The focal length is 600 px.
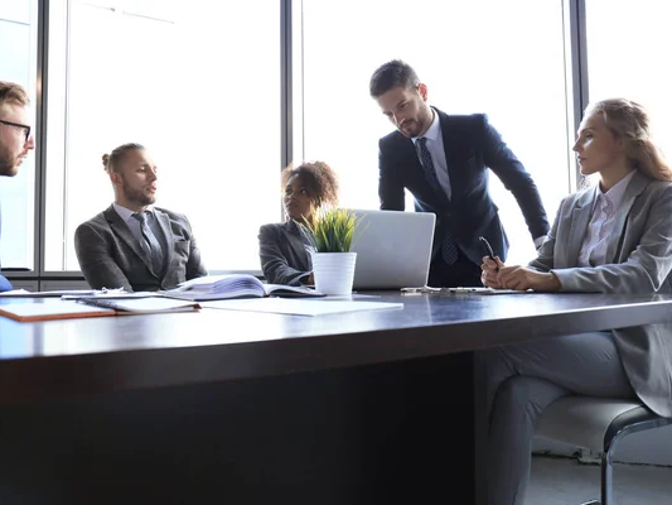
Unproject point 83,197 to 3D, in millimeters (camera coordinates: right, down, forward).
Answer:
(-1614, -351, 3848)

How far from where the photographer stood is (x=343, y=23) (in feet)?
12.4

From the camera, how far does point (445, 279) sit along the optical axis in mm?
2645

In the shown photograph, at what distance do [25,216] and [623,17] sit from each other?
11.7 ft

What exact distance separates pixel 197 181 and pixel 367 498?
283 cm

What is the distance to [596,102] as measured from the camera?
2.05 meters

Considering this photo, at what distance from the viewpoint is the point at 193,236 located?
3151 mm

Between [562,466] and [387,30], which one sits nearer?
[562,466]

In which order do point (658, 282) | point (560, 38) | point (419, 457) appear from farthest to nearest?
point (560, 38)
point (658, 282)
point (419, 457)

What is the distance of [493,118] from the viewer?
3284 millimetres

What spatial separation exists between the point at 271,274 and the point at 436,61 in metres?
1.69

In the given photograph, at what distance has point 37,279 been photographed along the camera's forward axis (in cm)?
355

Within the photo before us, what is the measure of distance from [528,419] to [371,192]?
2.29 metres

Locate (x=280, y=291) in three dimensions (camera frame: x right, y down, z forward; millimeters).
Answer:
(-140, 97, 1520)

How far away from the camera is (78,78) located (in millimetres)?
3788

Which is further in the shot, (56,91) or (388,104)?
(56,91)

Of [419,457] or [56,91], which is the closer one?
[419,457]

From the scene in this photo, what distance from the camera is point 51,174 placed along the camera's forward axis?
12.1 feet

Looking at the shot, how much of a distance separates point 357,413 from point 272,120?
9.09 feet

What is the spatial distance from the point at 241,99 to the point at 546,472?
107 inches

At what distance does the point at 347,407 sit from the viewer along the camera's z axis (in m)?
1.28

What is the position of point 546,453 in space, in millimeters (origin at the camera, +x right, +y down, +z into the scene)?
(1050, 1003, 3020)

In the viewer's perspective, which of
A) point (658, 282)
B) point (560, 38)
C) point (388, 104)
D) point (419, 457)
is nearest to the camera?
point (419, 457)
